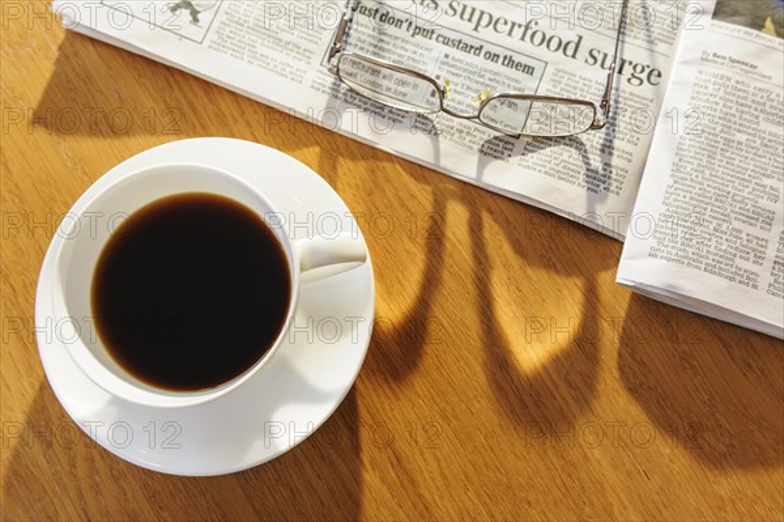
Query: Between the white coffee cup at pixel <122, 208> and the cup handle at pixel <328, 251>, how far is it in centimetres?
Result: 8.9 centimeters
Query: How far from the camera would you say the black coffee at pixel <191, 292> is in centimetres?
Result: 46.1 centimeters
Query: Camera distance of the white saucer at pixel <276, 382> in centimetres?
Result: 46.1 centimeters
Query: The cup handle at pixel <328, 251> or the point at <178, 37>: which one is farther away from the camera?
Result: The point at <178, 37>
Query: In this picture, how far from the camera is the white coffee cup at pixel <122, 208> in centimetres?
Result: 43.5 centimeters
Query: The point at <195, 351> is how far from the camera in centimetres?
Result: 45.6 centimeters
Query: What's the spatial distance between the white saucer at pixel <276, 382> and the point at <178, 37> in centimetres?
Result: 18.0 centimeters
